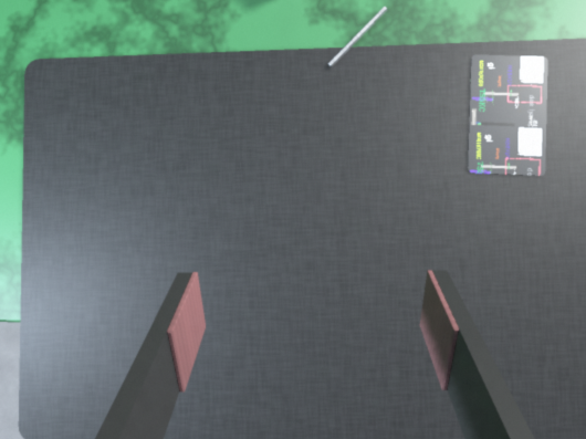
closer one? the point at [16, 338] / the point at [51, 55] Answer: the point at [51, 55]
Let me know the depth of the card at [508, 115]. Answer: ~29.6 cm
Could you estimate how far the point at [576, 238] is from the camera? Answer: ~28.8 cm
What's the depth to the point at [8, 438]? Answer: ~105.4 cm
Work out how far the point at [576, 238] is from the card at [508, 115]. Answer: ~9.9 cm
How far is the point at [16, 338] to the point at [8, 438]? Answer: ~23.9 cm
